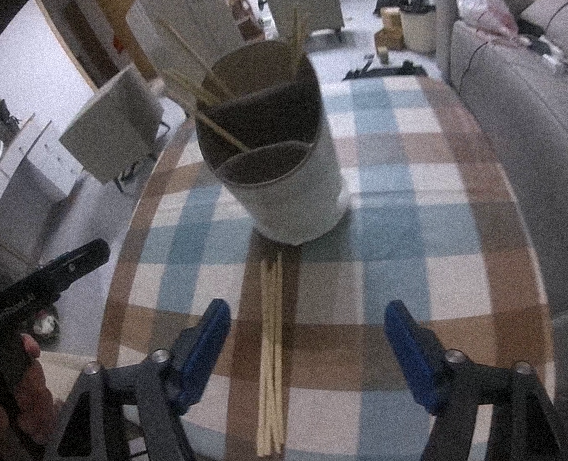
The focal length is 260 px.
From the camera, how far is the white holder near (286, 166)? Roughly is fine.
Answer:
202 millimetres
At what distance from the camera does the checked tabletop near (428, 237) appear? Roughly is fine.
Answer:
235 millimetres
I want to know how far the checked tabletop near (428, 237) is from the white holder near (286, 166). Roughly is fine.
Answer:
161 millimetres
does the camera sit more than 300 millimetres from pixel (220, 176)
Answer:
No
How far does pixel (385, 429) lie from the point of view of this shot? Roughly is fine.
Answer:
161 millimetres
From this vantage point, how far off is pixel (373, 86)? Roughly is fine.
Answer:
395 millimetres
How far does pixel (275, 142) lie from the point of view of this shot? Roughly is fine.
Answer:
223 millimetres
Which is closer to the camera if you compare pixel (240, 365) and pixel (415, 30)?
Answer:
Pixel (240, 365)
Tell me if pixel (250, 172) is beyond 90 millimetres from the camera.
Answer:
Yes
